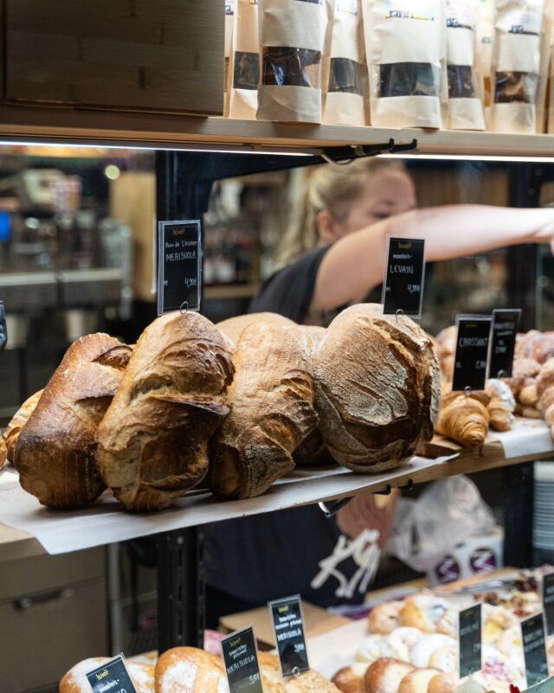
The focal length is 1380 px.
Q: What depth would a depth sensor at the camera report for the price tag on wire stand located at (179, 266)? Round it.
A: Roughly 1.5 m
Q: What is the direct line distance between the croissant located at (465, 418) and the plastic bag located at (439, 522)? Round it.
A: Roughly 1.1 m
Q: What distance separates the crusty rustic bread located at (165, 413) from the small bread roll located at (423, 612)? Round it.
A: Roughly 0.9 m
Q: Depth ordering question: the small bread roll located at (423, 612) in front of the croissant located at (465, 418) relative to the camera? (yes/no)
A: No
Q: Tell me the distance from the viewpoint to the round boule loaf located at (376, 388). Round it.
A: Roughly 1.6 m
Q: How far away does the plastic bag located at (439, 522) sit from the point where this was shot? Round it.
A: Roughly 2.8 m
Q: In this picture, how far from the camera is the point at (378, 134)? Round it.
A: Roughly 1.7 m
